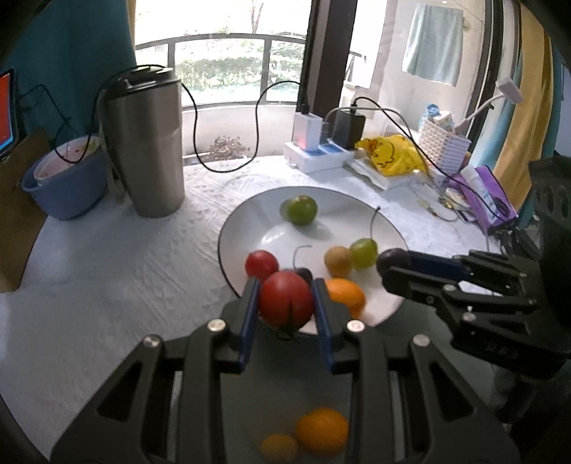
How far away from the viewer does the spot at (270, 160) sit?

Seen from the camera, the spot at (270, 160) lies at a depth of 36.0 centimeters.

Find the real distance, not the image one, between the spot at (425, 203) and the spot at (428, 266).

The segment joining the spot at (425, 203) and the spot at (428, 266) has a length of 23.2 centimeters.

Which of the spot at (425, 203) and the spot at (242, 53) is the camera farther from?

For the spot at (425, 203) versus the spot at (242, 53), the deeper object is the spot at (242, 53).

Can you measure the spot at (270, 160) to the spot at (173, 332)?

The segment joining the spot at (270, 160) and the spot at (173, 332) has a length of 30.2 centimeters.

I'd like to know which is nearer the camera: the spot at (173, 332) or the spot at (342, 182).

In the depth comparison of the spot at (173, 332) and the spot at (342, 182), the closer one is the spot at (173, 332).

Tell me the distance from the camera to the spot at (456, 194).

The spot at (456, 194) sits 31.4 centimeters from the camera.

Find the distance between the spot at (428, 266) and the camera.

The spot at (428, 266) lies at roughly 13.3 centimeters from the camera.

